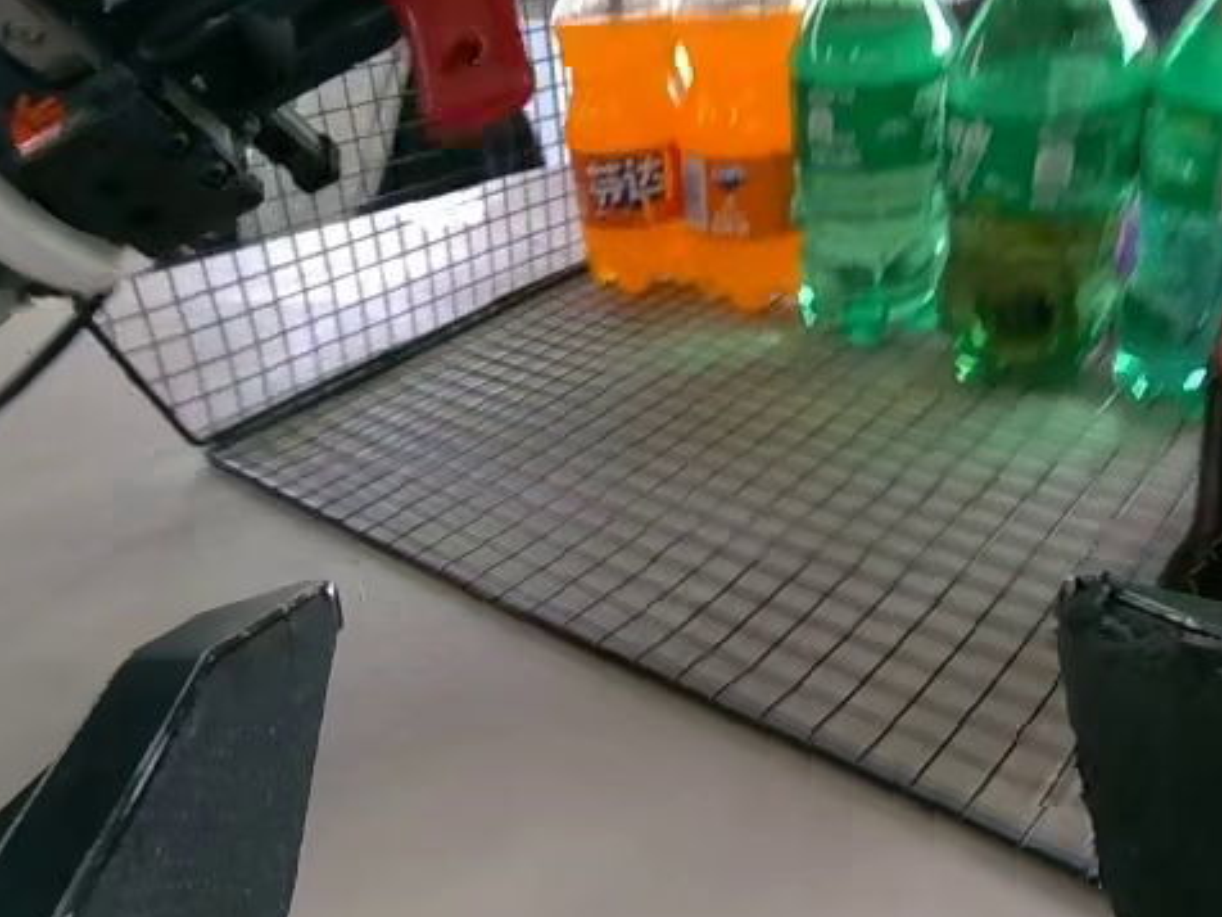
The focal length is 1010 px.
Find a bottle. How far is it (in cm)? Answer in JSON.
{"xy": [1053, 68], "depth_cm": 30.4}
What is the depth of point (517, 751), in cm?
24.0
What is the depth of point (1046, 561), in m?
0.274
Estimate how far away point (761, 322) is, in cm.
43.5
